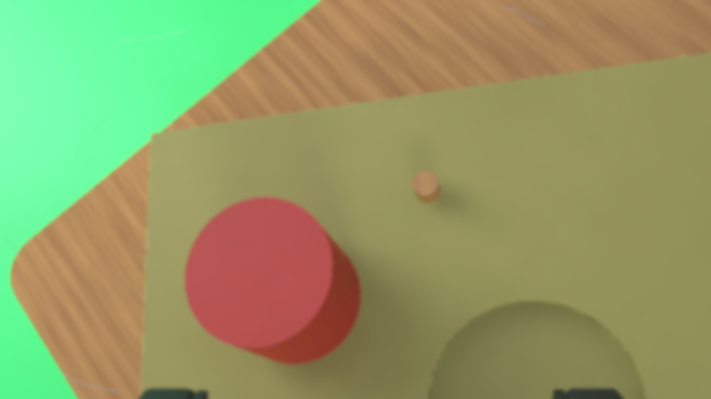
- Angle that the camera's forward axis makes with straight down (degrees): 22°
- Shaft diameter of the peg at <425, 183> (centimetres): 0.7 centimeters
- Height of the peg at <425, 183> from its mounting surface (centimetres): 0.6 centimeters
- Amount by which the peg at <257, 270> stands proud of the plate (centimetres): 3.2 centimeters
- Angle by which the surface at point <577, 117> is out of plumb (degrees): 90°
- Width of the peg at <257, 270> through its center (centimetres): 3.5 centimeters
